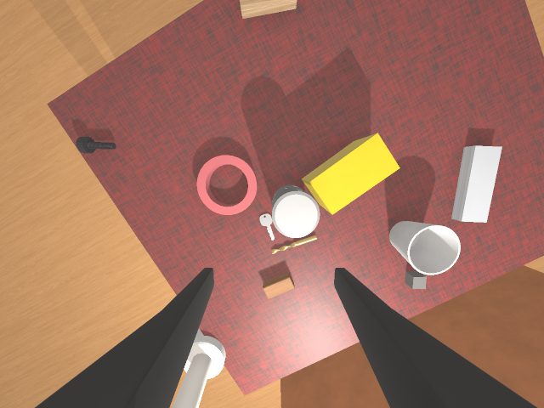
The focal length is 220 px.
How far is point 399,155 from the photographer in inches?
15.73

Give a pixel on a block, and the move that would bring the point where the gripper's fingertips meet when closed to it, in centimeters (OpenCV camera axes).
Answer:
[350, 172], offset (11.1, -9.3, 16.6)

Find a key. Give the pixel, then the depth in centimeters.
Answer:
(267, 223), 41.9 centimeters

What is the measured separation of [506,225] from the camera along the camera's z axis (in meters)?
0.419

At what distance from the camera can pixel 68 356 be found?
4.301ft

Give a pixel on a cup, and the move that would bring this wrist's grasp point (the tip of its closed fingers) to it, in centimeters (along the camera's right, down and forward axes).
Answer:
[426,246], offset (28.1, 3.0, 25.3)

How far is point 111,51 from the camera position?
103.9 centimetres

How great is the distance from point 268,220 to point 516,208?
1.546ft

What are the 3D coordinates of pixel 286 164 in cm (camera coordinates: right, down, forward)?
(2.8, -7.3, 40.4)

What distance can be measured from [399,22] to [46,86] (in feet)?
4.983

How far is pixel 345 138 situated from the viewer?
1.298 feet

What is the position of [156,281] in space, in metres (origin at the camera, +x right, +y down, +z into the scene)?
(-0.649, 0.438, 1.227)

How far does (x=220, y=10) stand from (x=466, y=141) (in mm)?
486

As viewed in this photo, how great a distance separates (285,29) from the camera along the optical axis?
0.368m

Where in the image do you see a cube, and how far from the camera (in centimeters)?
(416,280), 41.2 centimeters

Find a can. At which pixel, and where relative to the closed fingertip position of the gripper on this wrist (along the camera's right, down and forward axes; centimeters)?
(294, 212), offset (2.9, -3.8, 14.7)

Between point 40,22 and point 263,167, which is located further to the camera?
point 40,22

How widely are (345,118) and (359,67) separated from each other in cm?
8.6

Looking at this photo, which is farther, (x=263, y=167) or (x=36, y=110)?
(x=36, y=110)

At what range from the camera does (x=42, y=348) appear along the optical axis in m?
1.303

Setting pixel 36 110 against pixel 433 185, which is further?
pixel 36 110

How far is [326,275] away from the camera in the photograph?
1.439ft
